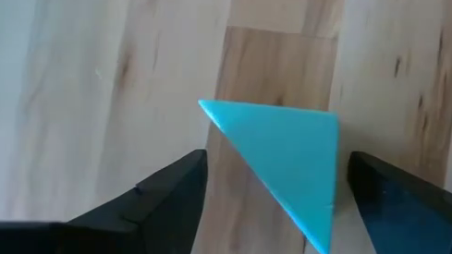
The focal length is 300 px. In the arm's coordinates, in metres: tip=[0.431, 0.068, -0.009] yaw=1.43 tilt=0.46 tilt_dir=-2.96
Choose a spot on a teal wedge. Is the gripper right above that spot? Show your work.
Teal wedge: pixel (284, 166)
Spot straight below the gripper: (286, 165)
Gap right in the picture ≈ 0.002 m
Gap up in the picture ≈ 0.002 m
Picture right, in the arm's axes = (cos(yaw), sin(yaw)) = (cos(1.43), sin(1.43)) = (0.140, 0.990)
Picture up, in the arm's axes = (-sin(yaw), cos(yaw)) = (-0.990, 0.140)
Move = gap right × picture right + gap up × picture up = 0.002 × (0.140, 0.990) + 0.002 × (-0.990, 0.140) = (-0.002, 0.002) m
Goal = tip + move = (0.431, 0.068) + (-0.002, 0.002) = (0.429, 0.070) m
Distance to move = √((-0.002)² + 0.002²) = 0.003 m
Lined up (within 0.02 m)? 0.003 < 0.02, so yes
